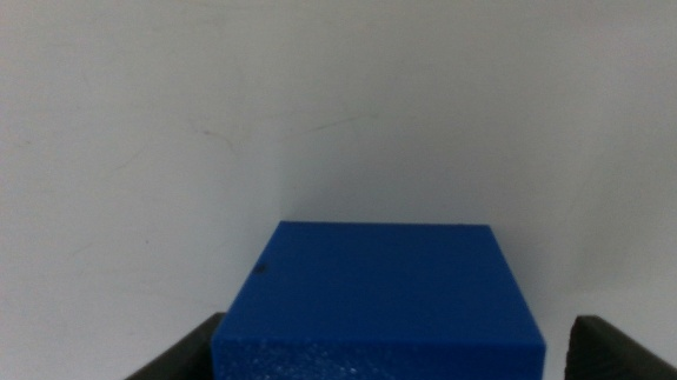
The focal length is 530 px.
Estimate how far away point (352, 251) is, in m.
0.111
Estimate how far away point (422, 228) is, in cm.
12.3
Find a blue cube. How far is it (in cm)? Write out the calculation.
Pixel: (378, 331)
Edge pixels: (221, 322), (533, 322)
Size in pixels = 533 − 221 = 312 px
Physical size ≈ 5.0 cm
Depth = focal length × physical size ÷ size in pixels = 530 × 5.0 ÷ 312 = 8.5 cm
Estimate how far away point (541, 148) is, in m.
0.121
